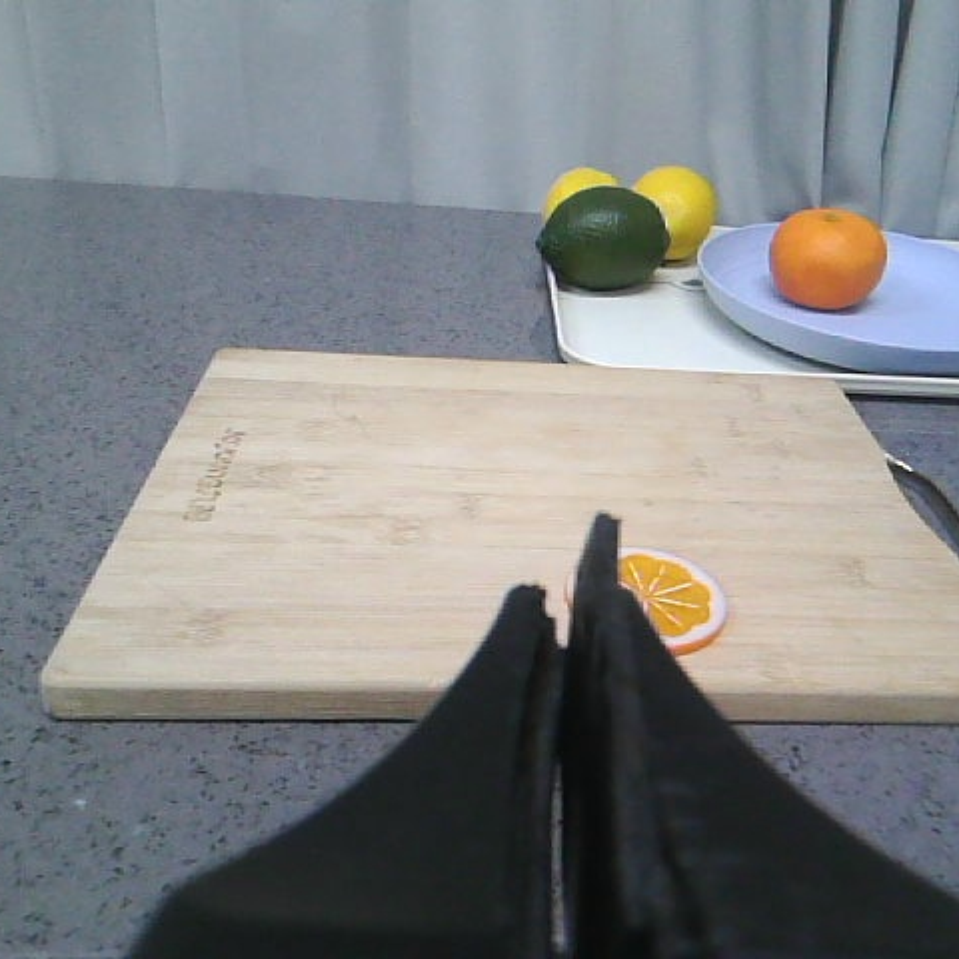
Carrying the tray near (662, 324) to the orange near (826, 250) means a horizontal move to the right in the frame.
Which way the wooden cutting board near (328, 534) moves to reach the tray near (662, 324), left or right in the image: right.
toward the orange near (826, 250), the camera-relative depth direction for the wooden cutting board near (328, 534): farther
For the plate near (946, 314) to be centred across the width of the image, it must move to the left.
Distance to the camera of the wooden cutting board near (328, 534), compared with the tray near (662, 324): closer.
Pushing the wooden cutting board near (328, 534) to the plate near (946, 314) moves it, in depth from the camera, farther
